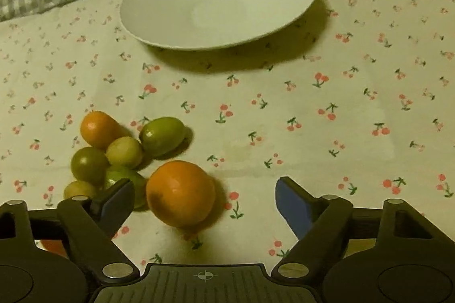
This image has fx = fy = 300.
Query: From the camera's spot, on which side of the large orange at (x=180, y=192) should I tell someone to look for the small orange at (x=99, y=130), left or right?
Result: left
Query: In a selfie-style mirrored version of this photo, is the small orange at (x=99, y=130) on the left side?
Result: no
